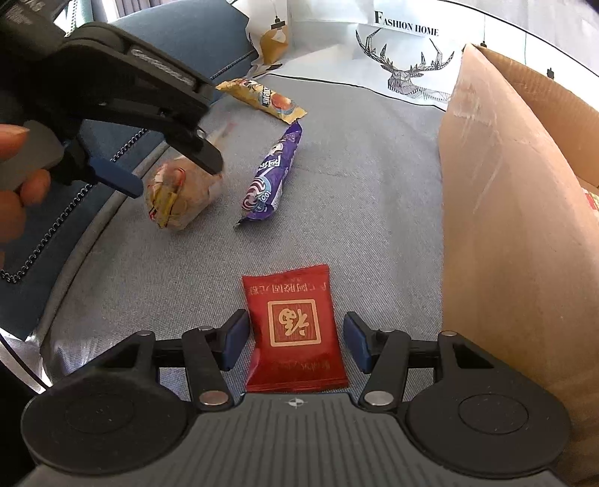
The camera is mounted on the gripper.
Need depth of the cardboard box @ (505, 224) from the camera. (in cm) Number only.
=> 10.7
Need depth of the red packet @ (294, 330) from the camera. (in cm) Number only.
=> 13.8
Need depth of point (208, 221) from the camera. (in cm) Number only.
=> 21.9
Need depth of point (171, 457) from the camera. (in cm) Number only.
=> 3.6
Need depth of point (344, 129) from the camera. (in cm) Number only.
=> 29.1
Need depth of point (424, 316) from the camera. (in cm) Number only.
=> 16.9
